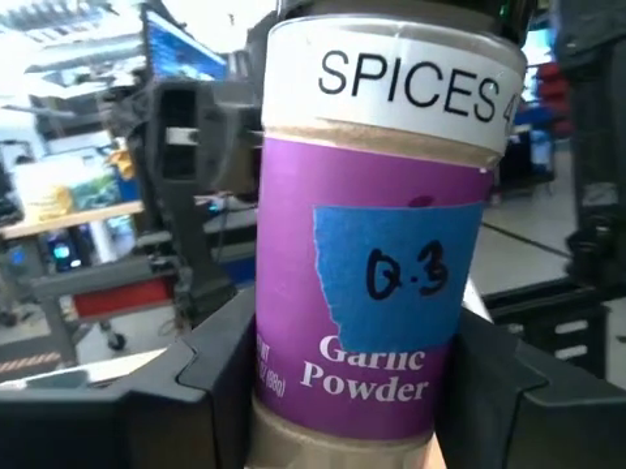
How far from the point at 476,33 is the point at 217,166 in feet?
0.589

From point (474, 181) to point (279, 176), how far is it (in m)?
0.033

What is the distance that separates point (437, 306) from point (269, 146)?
0.134 feet

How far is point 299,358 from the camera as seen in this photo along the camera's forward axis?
0.242 feet

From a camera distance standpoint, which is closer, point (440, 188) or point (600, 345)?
point (440, 188)

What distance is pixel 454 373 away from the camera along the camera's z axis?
0.082 meters

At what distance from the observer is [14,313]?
351.2cm

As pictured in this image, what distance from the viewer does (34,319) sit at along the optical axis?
3456mm

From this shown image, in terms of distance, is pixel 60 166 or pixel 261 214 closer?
pixel 261 214

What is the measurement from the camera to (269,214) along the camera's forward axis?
0.250 feet

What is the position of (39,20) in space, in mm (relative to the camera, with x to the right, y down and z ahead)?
(-2590, -2034, 3894)

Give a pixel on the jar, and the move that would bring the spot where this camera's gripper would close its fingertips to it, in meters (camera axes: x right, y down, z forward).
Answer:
[381, 248], offset (0.004, -0.018, -0.042)

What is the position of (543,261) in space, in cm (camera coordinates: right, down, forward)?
(154.8, 18.1, 287.8)

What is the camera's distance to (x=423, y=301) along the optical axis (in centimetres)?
7.1

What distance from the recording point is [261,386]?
8.2cm

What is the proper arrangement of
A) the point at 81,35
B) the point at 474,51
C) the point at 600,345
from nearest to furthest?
the point at 474,51 < the point at 600,345 < the point at 81,35

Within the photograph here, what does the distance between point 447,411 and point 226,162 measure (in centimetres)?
17.1

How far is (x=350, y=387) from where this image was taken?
7.2 centimetres
